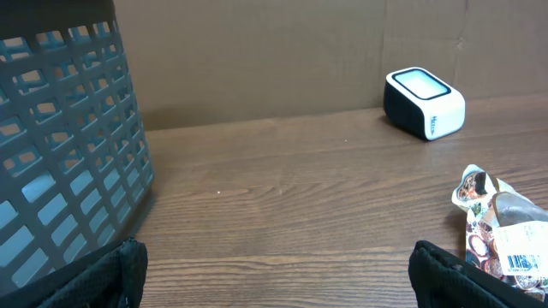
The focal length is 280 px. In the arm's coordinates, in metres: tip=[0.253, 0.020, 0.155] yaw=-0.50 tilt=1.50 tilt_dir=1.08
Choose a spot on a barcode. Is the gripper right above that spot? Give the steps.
Barcode: pixel (522, 262)
Spot straight below the gripper: below the picture
Error right in the picture ≈ 0.189 m
Error up in the picture ≈ 0.086 m
Picture right, in the arm's axes = (cos(yaw), sin(yaw)) = (cos(-0.50), sin(-0.50)) = (0.878, -0.479)
Picture up, in the arm's axes = (-sin(yaw), cos(yaw)) = (0.479, 0.878)
Move = error right × picture right + error up × picture up = 0.189 × (0.878, -0.479) + 0.086 × (0.479, 0.878) = (0.207, -0.015) m
Goal = tip + move = (0.253, 0.020) + (0.207, -0.015) = (0.460, 0.005) m
Distance to move = √(0.207² + (-0.015)²) = 0.208 m
Lined up (within 0.02 m)? 0.208 ≥ 0.02, so no
